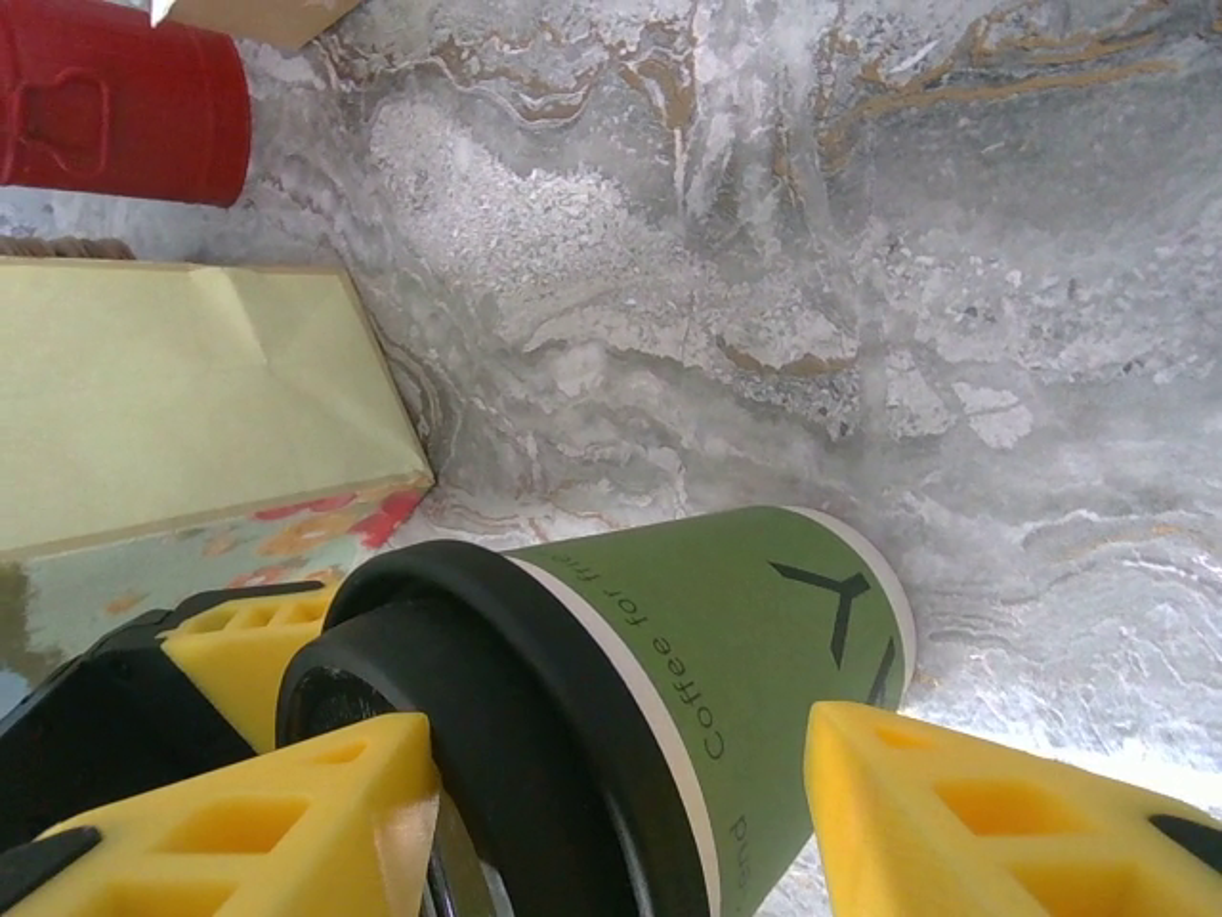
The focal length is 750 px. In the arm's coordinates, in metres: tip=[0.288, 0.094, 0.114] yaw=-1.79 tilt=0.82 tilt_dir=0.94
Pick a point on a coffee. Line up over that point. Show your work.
Coffee: at (764, 633)
Where the gripper would land: (622, 741)
Error right in the picture ≈ -0.007 m (measured parallel to the ground, though from here the point appears right of the landing spot)
Error up in the picture ≈ 0.000 m
Picture right, in the arm's axes = (cos(yaw), sin(yaw)) = (cos(-1.79), sin(-1.79)) = (-0.217, -0.976)
Picture up, in the arm's axes = (-sin(yaw), cos(yaw)) = (0.976, -0.217)
Move = error right × picture right + error up × picture up = -0.007 × (-0.217, -0.976) + 0.000 × (0.976, -0.217) = (0.002, 0.007) m
New position = tip + move = (0.288, 0.094) + (0.002, 0.007) = (0.290, 0.101) m
Distance to move = √(0.002² + 0.007²) = 0.007 m
Lined up before moving (within 0.02 m)? 0.007 < 0.02, so yes
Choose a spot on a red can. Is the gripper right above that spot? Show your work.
Red can: at (115, 98)
Where the gripper would land: (622, 741)
Error right in the picture ≈ -0.343 m
Error up in the picture ≈ 0.166 m
Picture right, in the arm's axes = (cos(yaw), sin(yaw)) = (cos(-1.79), sin(-1.79)) = (-0.217, -0.976)
Picture up, in the arm's axes = (-sin(yaw), cos(yaw)) = (0.976, -0.217)
Move = error right × picture right + error up × picture up = -0.343 × (-0.217, -0.976) + 0.166 × (0.976, -0.217) = (0.236, 0.299) m
New position = tip + move = (0.288, 0.094) + (0.236, 0.299) = (0.524, 0.393) m
Distance to move = √(0.236² + 0.299²) = 0.381 m
Lined up (within 0.02 m)? 0.381 ≥ 0.02, so no
